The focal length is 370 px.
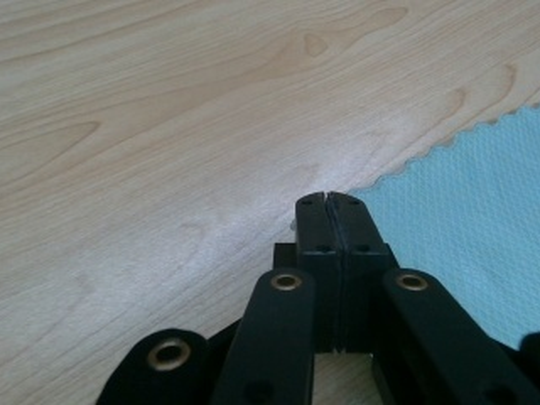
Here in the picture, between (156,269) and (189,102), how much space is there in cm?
7.4

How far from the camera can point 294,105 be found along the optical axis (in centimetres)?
16.2

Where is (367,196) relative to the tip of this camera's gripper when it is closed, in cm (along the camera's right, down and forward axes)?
(2.1, -1.0, 2.4)

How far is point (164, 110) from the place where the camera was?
0.160 metres

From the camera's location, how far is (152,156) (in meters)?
0.150

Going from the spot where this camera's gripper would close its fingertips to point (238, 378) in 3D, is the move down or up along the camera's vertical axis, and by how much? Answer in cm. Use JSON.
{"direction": "down", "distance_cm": 1.7}

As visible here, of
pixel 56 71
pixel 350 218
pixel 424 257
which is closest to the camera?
pixel 350 218

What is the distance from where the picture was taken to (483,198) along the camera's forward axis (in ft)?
0.467

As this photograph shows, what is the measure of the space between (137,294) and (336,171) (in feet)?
0.285

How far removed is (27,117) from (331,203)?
13.4 cm

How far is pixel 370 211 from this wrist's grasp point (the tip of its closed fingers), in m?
0.025

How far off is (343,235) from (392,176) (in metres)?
0.071

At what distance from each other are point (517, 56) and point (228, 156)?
6.07 inches

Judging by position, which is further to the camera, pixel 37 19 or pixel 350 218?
pixel 37 19

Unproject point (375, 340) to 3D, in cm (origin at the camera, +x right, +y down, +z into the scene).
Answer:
(2.3, 3.0, 7.9)

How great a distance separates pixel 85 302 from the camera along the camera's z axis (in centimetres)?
12.6

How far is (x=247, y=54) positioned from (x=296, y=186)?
2.88 inches

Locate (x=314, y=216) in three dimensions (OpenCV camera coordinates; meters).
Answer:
(0.012, 0.004, 0.096)

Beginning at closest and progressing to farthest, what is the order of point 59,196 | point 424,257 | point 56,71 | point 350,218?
1. point 350,218
2. point 424,257
3. point 59,196
4. point 56,71

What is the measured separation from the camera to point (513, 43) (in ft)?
0.593

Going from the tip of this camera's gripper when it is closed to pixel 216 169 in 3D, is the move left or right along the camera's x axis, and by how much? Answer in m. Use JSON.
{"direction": "left", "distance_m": 0.037}

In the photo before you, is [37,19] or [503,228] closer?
[503,228]

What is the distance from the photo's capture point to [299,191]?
144mm

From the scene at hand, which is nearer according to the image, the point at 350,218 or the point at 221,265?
the point at 350,218

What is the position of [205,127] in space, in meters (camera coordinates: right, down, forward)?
(-0.027, -0.032, 0.156)

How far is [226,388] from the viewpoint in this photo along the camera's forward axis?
50 mm

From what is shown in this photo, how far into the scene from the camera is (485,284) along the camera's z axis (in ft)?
0.360
